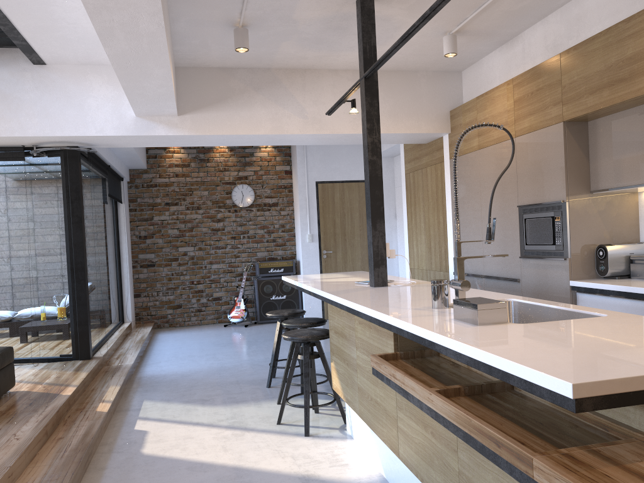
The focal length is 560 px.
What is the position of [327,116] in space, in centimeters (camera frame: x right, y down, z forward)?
(5, -128, 534)

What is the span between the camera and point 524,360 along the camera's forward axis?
148 centimetres

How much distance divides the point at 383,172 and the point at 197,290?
3.44 m

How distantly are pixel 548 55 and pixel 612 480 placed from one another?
3909 millimetres

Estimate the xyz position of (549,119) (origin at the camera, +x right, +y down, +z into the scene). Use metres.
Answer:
(1.66, -0.96, 4.07)

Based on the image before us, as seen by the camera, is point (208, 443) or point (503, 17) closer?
point (208, 443)

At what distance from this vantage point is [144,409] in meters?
4.33

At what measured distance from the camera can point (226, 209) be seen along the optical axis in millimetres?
8686

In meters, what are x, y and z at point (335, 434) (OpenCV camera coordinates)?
(0.09, 1.18, 3.56)

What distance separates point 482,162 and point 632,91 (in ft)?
5.87

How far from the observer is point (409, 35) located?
2982 mm

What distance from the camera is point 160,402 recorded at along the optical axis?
4.50 m

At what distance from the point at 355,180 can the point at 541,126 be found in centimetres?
463

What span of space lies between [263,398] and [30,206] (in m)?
3.00

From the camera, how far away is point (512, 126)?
4.54 m

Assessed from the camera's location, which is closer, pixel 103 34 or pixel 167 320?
pixel 103 34

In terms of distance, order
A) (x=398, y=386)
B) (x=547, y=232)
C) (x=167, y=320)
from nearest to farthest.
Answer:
(x=398, y=386)
(x=547, y=232)
(x=167, y=320)

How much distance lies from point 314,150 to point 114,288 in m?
3.51

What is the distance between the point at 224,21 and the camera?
405 centimetres

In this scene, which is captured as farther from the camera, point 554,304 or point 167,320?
point 167,320

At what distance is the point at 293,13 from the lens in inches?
157

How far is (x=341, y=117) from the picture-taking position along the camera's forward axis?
17.6 feet

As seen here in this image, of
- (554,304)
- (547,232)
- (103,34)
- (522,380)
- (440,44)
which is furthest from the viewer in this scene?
(440,44)
